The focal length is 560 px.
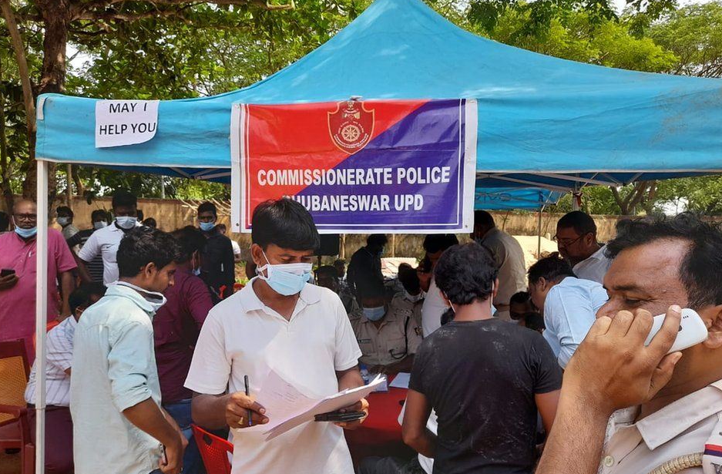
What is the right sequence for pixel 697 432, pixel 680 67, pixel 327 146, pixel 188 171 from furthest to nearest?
pixel 680 67, pixel 188 171, pixel 327 146, pixel 697 432

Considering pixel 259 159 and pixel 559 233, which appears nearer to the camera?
pixel 259 159

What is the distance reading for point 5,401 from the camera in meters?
3.62

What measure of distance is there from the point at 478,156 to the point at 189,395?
221cm

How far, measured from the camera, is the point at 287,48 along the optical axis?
12651 mm

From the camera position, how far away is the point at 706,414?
0.92 meters

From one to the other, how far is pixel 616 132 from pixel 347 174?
4.44 ft

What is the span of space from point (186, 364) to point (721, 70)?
18200 millimetres

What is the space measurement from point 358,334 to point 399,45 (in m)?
2.11

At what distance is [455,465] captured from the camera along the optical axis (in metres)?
2.06

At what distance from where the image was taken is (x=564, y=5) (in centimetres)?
852

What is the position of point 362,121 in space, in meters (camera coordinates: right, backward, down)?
(0.01, -2.93, -0.60)

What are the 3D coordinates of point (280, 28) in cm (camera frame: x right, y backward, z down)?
(-114, -792, -295)

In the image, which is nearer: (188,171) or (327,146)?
(327,146)

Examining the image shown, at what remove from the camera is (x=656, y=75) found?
120 inches

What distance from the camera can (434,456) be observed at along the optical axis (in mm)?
2243

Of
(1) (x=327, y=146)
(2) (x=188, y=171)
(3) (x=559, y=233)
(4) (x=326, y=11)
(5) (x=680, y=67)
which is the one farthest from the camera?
(5) (x=680, y=67)

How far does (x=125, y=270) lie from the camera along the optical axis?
8.13 feet

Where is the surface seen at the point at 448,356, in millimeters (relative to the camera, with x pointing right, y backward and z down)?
(323, -2069, 442)

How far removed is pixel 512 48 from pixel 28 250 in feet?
13.9

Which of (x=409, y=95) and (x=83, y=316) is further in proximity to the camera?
(x=409, y=95)

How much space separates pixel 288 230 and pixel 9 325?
3.75 meters

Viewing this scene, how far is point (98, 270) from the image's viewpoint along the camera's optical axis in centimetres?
579
